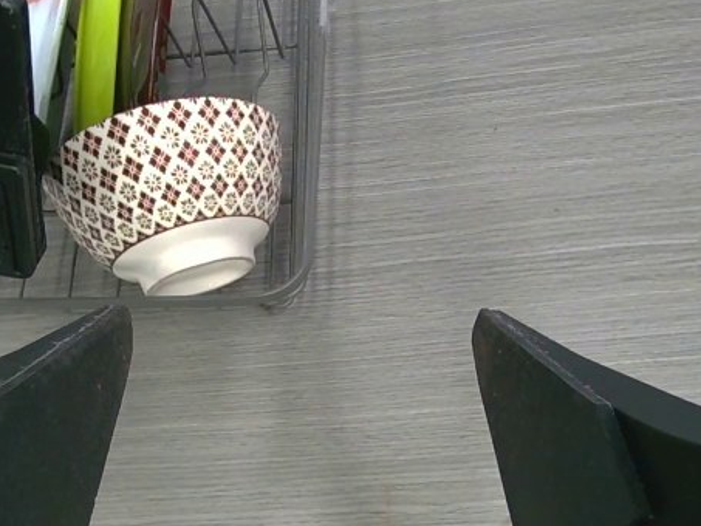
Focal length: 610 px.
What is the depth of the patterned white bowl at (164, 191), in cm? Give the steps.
Physical size ≈ 8.5 cm
Edge pixels: (163, 102), (163, 294)
Apparent size = 294 - 102 = 192 px
Distance = focal length · physical size / apparent size = 610 · 8.5 / 192 = 27.0 cm
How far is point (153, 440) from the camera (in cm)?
33.4
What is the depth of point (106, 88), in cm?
26.5
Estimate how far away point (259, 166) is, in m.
0.27
